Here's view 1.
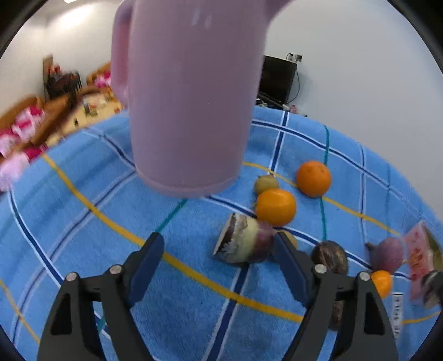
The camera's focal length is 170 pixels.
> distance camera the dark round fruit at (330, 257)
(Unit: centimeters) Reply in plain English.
From where the picture was taken, the dark round fruit at (330, 257) is about 10.9cm away.
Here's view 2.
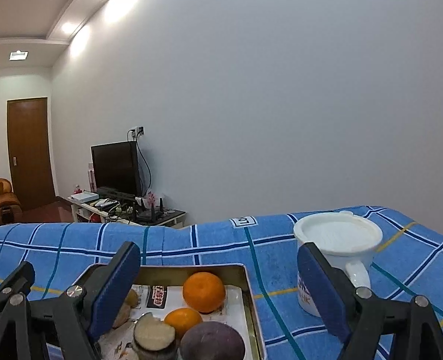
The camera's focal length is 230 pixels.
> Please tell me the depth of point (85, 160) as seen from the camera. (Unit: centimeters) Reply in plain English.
The camera's distance to point (85, 160) comes out to 251.6cm.
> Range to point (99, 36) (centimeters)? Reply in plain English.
The photo places point (99, 36) at a depth of 202.4cm.
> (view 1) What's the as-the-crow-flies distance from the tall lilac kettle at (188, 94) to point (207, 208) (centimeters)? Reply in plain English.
Taking depth into account, the tall lilac kettle at (188, 94) and point (207, 208) are 10.5cm apart.
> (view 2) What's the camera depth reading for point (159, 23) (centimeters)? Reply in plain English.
The distance from the camera to point (159, 23) is 147.0cm.
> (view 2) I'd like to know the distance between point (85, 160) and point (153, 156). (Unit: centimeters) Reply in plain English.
Straight-line distance, point (85, 160) to point (153, 156): 142.9cm.
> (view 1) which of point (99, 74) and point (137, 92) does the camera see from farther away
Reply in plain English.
Between point (99, 74) and point (137, 92), the one lying at greater depth is point (99, 74).
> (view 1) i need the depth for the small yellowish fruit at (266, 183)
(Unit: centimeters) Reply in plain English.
The depth of the small yellowish fruit at (266, 183) is 16.9cm.
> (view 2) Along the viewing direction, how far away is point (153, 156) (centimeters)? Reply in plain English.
In camera coordinates, point (153, 156) has a depth of 172.2cm.
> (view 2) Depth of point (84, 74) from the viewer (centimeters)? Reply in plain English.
Along the camera's viewing axis, point (84, 74) is 228.9cm out.
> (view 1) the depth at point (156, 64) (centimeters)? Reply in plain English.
Seen from the camera, point (156, 64) lies at a depth of 9.3cm.
